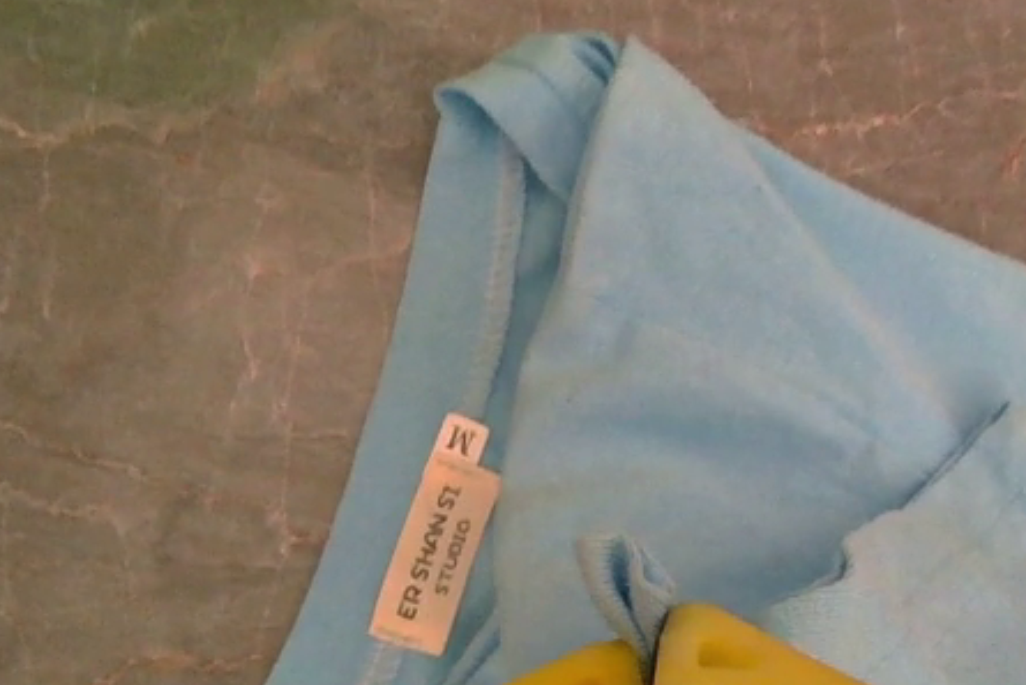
left or right: which way does the white label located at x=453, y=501 go to reach the blue cloth located at x=775, y=402?
right
Is the white label narrow enough to fit between gripper fingers that open to 40 millimeters? True or false?
true
